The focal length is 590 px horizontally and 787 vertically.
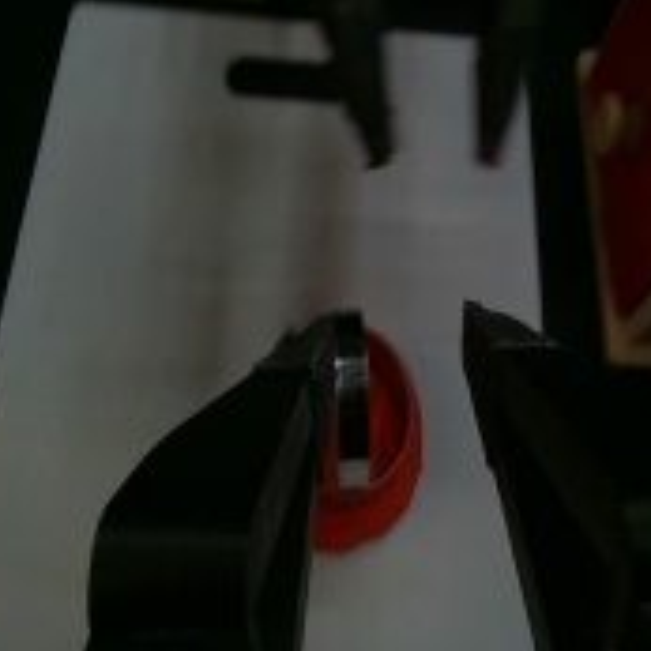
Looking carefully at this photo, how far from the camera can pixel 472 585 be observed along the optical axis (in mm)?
268

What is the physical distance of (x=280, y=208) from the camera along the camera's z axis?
33.3cm

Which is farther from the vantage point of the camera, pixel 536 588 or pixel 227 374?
pixel 227 374

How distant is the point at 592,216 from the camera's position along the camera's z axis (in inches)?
12.63

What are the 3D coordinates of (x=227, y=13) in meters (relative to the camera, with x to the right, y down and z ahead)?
(-0.063, -0.152, 0.375)

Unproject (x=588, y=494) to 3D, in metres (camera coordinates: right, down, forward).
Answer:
(0.036, 0.017, 0.080)

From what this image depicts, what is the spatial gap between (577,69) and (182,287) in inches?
10.25

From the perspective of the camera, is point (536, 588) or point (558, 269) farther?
point (558, 269)

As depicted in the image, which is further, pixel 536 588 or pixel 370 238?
pixel 370 238

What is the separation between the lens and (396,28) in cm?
36.9

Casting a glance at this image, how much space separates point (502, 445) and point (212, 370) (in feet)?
0.674

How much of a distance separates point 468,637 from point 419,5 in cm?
28.1

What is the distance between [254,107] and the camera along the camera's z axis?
0.354 m

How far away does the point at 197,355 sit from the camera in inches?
12.09

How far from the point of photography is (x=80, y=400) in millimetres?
301

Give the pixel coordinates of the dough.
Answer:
[363, 494]

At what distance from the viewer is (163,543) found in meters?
0.074

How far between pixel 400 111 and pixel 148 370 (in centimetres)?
18.3
